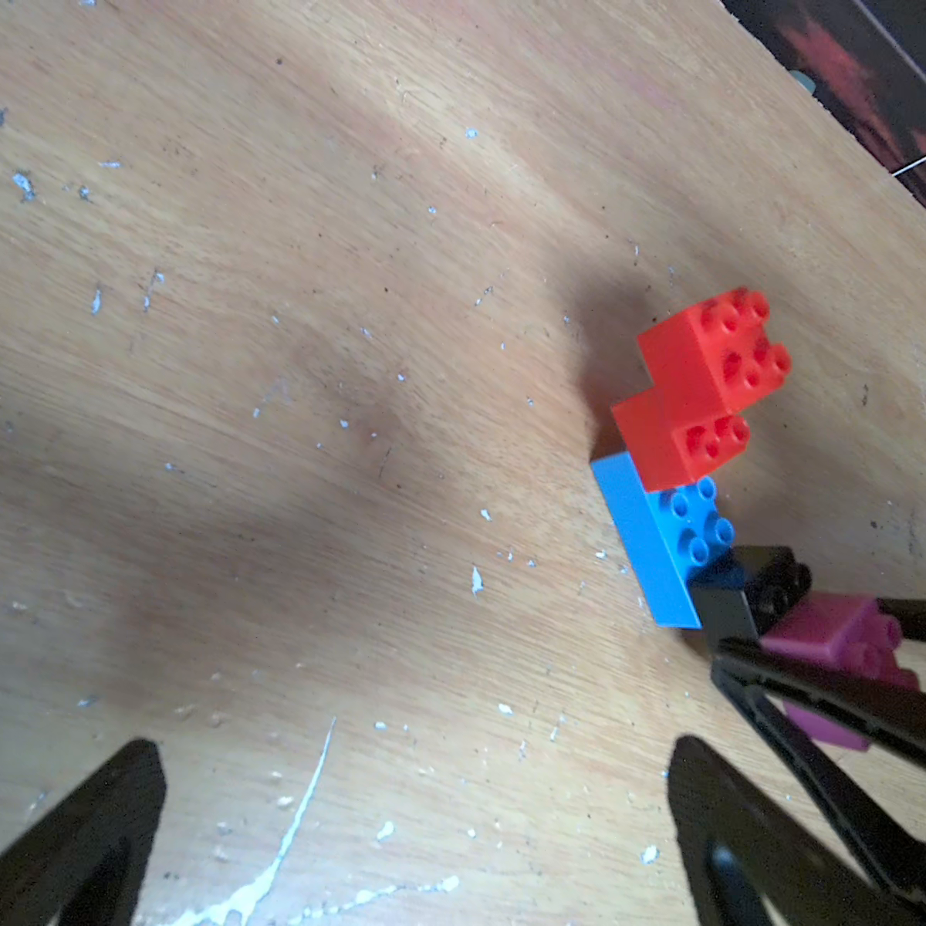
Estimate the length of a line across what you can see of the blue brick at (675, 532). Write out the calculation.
Actual span ≈ 3.5 cm
Opposite edges: (628, 552), (719, 514)
Apparent span = √((719 - 628)² + (552 - 514)²) = 99 px
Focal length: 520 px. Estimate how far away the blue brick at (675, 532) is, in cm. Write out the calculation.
Depth = focal length × actual span / apparent span = 520 × 3.5 / 99 = 18.4 cm
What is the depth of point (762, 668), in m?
0.165
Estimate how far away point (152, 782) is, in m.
0.092
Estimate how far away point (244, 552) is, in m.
0.144
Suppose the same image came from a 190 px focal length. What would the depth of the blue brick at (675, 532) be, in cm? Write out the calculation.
Depth = focal length × actual span / apparent span = 190 × 3.5 / 99 = 6.7 cm
